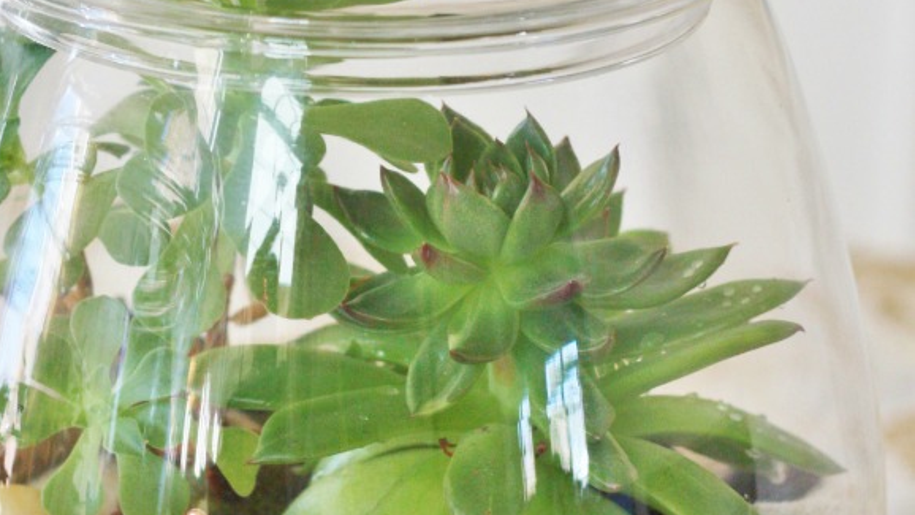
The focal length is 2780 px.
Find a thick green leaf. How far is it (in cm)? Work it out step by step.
Position in the image: (719, 433)
Endpoints: (619, 408), (841, 468)
Size in pixels = √((841 - 619)² + (468 - 408)²) = 230 px
Physical size ≈ 4.9 cm
Distance = focal length × physical size / size in pixels = 2780 × 4.9 / 230 = 59.2 cm
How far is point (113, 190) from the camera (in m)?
0.565
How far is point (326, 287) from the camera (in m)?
0.553
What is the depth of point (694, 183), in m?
0.602
